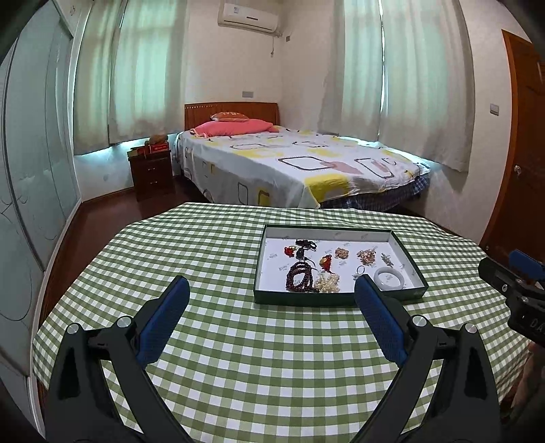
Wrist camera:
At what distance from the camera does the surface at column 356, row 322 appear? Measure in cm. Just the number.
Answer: 29.3
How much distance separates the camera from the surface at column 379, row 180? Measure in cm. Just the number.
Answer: 95.3
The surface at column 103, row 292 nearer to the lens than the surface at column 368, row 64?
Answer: yes
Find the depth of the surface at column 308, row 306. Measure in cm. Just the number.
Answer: 32.7
